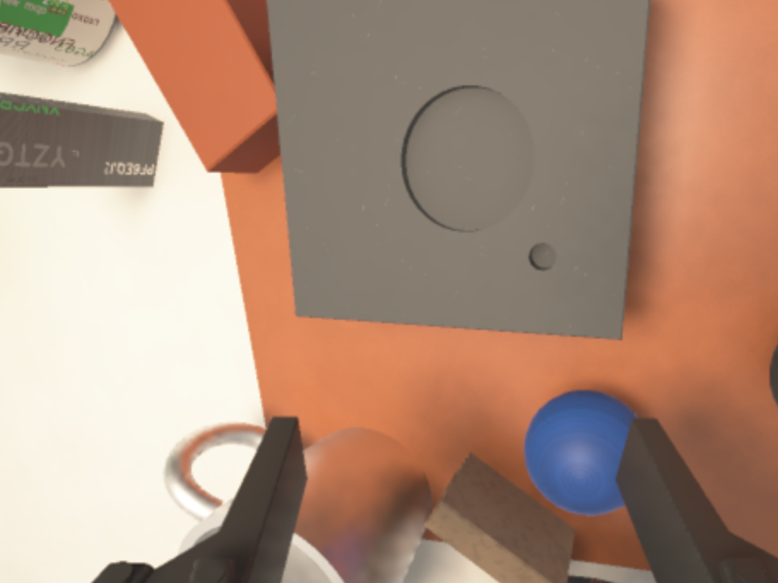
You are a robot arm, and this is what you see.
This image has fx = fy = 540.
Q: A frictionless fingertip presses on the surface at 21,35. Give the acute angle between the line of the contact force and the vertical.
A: 90 deg
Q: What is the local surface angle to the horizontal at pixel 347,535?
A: 88 deg
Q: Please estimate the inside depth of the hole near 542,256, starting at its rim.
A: 6 mm
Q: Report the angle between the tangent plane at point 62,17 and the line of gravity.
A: 0 deg
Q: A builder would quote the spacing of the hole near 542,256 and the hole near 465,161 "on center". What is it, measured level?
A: 35 mm
